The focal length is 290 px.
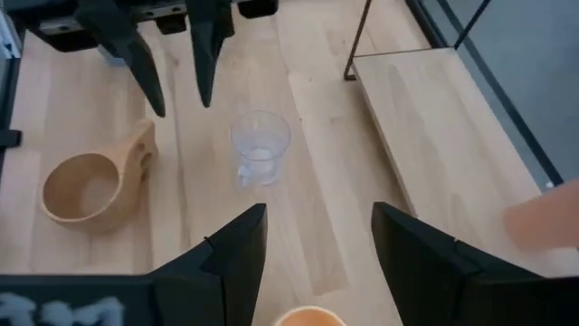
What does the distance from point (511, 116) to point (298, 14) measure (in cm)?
165.5

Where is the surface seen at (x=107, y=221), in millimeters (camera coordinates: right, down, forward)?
(-215, 67, 339)

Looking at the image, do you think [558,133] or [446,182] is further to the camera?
[558,133]

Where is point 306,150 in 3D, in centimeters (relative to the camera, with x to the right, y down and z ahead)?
(2.4, -2.1, 44.6)

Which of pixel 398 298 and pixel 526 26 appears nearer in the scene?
pixel 398 298

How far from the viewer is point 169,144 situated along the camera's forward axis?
1.405ft

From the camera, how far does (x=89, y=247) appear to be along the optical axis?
1.175ft

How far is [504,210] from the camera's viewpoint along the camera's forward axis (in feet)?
1.26

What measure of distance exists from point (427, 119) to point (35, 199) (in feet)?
1.81

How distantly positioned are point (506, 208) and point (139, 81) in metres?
0.45

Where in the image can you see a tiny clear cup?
(261, 144)

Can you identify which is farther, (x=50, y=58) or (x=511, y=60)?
(x=511, y=60)

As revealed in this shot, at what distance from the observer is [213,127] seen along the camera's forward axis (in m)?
0.45

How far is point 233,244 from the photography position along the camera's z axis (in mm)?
71

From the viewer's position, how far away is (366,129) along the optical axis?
18.63 inches

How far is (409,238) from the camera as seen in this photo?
0.08 m

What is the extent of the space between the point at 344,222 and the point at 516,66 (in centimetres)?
210.3

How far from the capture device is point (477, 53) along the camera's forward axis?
185.9 cm
